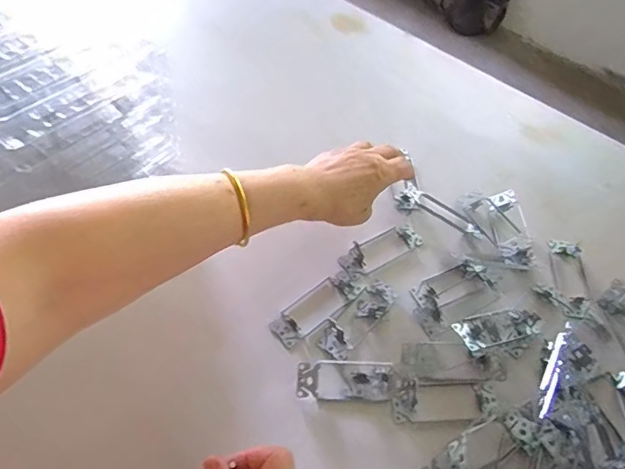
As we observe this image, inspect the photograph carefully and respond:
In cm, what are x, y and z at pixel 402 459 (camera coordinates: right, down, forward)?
(8.1, 20.1, 44.2)

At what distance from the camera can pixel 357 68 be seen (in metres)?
0.800

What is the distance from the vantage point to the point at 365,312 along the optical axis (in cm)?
52.2

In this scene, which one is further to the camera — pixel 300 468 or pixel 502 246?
pixel 502 246

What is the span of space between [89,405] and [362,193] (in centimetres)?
31.4

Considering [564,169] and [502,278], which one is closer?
[502,278]

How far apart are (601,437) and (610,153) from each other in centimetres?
46.2

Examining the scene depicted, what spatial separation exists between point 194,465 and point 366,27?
0.704 meters

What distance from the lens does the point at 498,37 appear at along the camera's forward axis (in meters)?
2.408

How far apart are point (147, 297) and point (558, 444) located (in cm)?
40.7

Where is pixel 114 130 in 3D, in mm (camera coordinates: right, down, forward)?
(-202, -106, 502)

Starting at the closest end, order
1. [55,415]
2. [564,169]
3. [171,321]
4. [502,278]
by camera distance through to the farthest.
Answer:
1. [55,415]
2. [171,321]
3. [502,278]
4. [564,169]

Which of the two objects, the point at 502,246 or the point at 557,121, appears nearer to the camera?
the point at 502,246

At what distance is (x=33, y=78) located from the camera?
0.469 meters

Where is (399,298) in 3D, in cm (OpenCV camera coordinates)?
(9.4, 6.9, 53.5)

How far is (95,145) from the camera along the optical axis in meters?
0.498

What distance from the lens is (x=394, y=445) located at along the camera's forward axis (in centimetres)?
45.1

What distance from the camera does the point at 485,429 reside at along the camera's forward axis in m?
0.451

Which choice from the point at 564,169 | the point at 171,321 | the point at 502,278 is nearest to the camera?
the point at 171,321

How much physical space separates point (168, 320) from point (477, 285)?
339 millimetres

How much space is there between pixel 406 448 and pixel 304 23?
689mm

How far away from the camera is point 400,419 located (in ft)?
1.523

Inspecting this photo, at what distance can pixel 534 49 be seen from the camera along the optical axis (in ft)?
7.596
